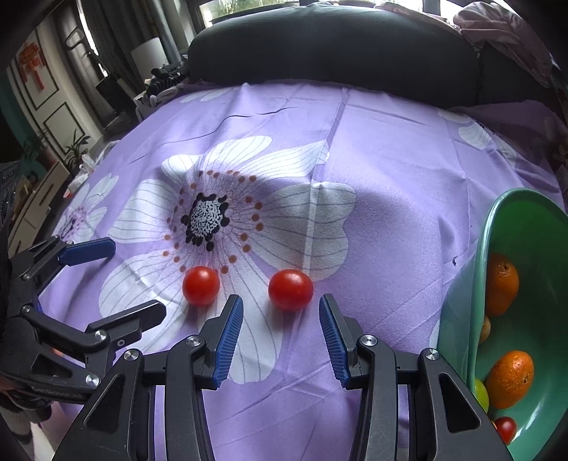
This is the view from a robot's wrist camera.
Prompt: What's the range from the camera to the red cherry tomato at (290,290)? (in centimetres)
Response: 13 cm

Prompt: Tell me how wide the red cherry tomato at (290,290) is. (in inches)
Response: 1 in

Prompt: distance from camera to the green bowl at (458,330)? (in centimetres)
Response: 7 cm

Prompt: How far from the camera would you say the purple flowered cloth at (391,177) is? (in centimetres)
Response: 17 cm

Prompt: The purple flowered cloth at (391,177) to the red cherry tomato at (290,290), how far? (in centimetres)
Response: 13 cm

